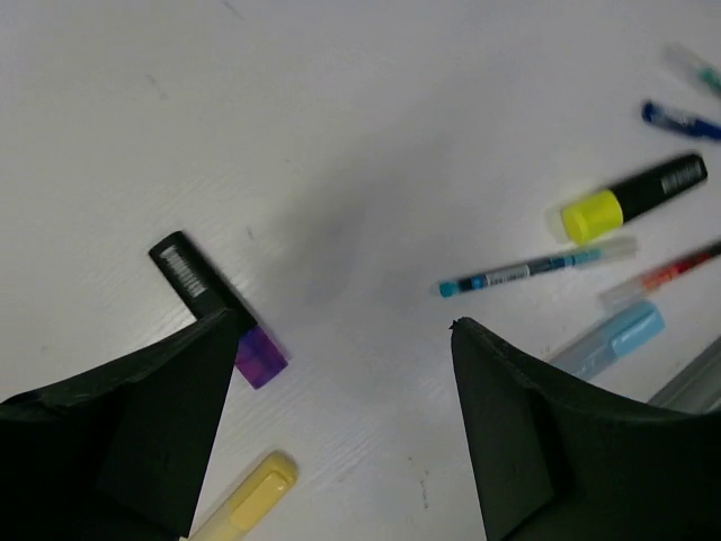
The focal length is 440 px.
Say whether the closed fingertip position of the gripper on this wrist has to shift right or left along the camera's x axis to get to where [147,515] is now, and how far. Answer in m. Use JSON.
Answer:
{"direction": "left", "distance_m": 0.037}

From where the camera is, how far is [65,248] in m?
0.260

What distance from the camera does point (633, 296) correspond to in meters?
0.306

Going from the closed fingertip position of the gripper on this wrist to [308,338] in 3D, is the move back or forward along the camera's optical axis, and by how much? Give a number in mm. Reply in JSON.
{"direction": "forward", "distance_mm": 133}

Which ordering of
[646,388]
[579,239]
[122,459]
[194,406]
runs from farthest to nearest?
[646,388] → [579,239] → [194,406] → [122,459]

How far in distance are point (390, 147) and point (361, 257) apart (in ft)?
0.237

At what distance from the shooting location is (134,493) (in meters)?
0.084

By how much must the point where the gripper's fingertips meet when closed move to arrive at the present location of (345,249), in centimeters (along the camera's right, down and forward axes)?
(-0.4, -3.2, 13.2)

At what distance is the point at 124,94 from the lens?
0.259 meters

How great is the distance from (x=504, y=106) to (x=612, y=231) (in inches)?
4.47

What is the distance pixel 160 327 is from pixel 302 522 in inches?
6.21

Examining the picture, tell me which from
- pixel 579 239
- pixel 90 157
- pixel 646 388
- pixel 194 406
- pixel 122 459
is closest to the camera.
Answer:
pixel 122 459

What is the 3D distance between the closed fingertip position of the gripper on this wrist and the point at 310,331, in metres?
0.137

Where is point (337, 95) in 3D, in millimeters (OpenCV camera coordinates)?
(-14, -111, 274)

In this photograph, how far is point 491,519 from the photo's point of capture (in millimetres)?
104

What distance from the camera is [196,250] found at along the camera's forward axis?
0.264 metres

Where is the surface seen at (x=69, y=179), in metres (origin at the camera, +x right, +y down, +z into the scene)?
(-0.172, -0.056, 0.258)

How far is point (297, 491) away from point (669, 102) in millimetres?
365

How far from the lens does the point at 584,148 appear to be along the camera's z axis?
11.66 inches

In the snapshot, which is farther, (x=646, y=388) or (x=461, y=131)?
(x=646, y=388)

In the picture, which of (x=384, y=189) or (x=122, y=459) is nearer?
(x=122, y=459)

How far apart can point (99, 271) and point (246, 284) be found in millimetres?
87

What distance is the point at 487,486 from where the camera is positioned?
0.107 meters

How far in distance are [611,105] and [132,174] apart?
0.312 meters

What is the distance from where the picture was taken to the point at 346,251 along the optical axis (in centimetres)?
28.1

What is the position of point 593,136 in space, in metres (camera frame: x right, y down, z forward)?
(0.157, -0.093, 0.296)
